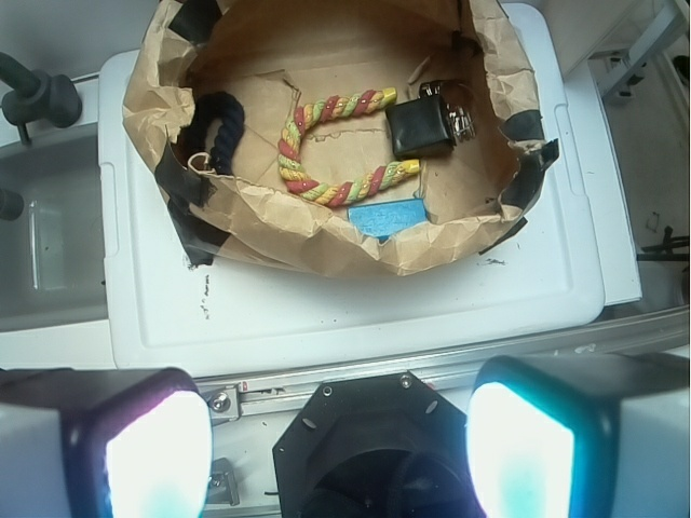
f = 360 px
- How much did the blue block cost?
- I can't tell what the blue block cost from this view.
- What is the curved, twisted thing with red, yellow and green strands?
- It is a piece of multicoloured rope bent into a U shape.
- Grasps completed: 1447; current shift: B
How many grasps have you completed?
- 1447 grasps
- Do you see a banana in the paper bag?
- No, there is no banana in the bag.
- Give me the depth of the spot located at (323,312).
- I'd say 304 mm.
